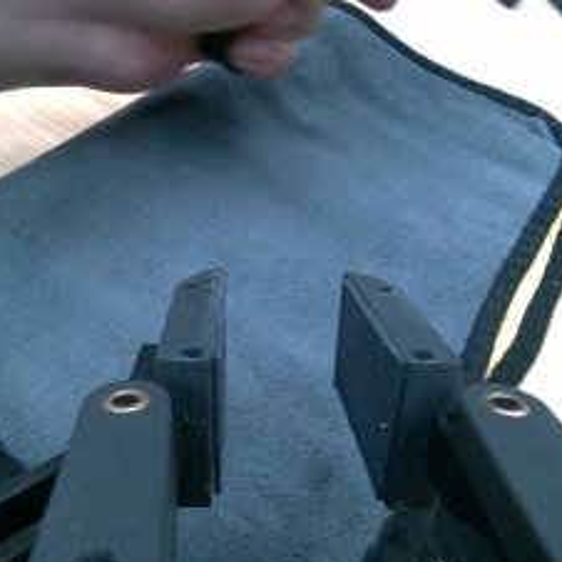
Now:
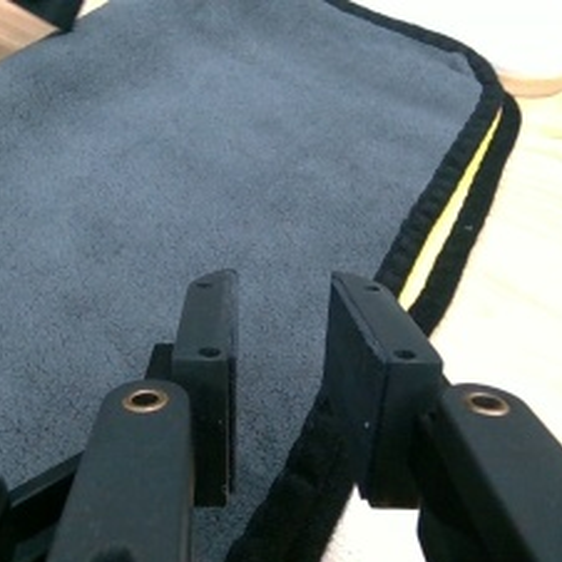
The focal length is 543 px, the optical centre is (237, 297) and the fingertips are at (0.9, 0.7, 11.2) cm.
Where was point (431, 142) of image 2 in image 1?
[518, 201]
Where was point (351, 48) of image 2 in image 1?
[438, 107]
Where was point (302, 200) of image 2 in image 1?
[403, 247]
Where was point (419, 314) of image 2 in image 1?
[511, 359]
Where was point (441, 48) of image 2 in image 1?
[523, 113]
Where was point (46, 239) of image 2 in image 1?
[178, 266]
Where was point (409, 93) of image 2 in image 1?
[494, 153]
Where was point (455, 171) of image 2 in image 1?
[541, 229]
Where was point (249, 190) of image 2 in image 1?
[356, 234]
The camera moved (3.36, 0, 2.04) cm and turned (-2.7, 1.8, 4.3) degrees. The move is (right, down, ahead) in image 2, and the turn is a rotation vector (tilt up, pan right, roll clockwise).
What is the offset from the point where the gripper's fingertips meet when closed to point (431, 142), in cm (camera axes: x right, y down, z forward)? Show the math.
Match in image 1: (518, 201)
Lens distortion: small
Without the rotation = (518, 201) rotated by (2.7, -1.8, -4.3) degrees = (491, 156)
Shift in x = 491 - 431 = 60 px
Pixels from centre = 491 - 237 = 254 px
Depth = (focal length * move right - pixels from centre * move ahead) / shift = (543 * 3.36 - 254 * 2.04) / 60 = (1824.48 - 518.16) / 60 = 1306.32 / 60 = 21.8 cm
Right of the camera = (x - centre x) * depth / focal length = (431 - 237) * 21.8 / 543 = 7.8 cm
Down from the camera = (y - centre y) * depth / focal length = (142 - 297) * 21.8 / 543 = -6.2 cm
Offset = (right, down, depth) - fingertips = (7.8, -6.2, 21.8) - (0.9, 0.7, 11.2) = (6.9, -6.9, 10.6) cm
Between the fingers? no
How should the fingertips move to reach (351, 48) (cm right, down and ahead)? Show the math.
Match in image 1: (438, 107)
Lens distortion: small
Without the rotation = (438, 107) rotated by (2.7, -1.8, -4.3) degrees = (407, 66)
Shift in x = 407 - 351 = 56 px
Pixels from centre = 407 - 237 = 170 px
Depth = (focal length * move right - pixels from centre * move ahead) / shift = (543 * 3.36 - 170 * 2.04) / 56 = (1824.48 - 346.8) / 56 = 1477.68 / 56 = 26.4 cm
Right of the camera = (x - centre x) * depth / focal length = (351 - 237) * 26.4 / 543 = 5.5 cm
Down from the camera = (y - centre y) * depth / focal length = (48 - 297) * 26.4 / 543 = -12.1 cm
Offset = (right, down, depth) - fingertips = (5.5, -12.1, 26.4) - (0.9, 0.7, 11.2) = (4.6, -12.8, 15.2) cm
Between the fingers? no
